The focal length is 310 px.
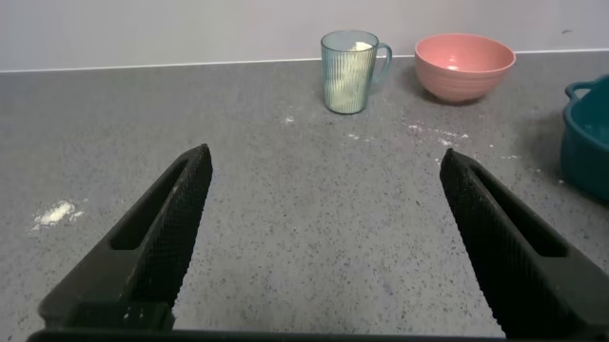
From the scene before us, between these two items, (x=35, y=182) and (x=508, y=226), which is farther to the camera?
(x=35, y=182)

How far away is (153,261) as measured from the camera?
0.076 metres

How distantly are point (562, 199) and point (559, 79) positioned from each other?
319 millimetres

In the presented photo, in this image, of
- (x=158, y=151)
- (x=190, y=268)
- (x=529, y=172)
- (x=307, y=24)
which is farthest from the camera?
(x=307, y=24)

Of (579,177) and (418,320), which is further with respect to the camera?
(579,177)

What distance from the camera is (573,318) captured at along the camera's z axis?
0.062m

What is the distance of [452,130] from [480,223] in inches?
15.94

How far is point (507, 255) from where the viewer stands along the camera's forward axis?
0.081 meters

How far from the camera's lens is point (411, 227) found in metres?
0.336

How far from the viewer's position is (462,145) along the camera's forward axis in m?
0.427

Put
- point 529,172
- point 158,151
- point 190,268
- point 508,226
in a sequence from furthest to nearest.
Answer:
point 158,151
point 529,172
point 190,268
point 508,226

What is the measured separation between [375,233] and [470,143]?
0.700 feet

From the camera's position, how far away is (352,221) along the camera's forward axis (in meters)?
0.345

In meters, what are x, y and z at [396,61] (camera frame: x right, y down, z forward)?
(0.200, -0.223, 0.628)

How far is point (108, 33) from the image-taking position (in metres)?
0.640

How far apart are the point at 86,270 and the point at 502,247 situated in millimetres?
105

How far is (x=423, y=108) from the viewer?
500 millimetres

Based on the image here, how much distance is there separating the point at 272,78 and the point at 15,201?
0.441m

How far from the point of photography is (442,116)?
481 mm

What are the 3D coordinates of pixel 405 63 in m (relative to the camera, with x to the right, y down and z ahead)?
(0.218, -0.217, 0.621)

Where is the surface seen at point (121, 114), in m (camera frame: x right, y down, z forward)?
(-0.313, -0.098, 0.539)

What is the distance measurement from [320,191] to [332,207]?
2.9 centimetres

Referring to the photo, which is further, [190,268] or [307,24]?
[307,24]
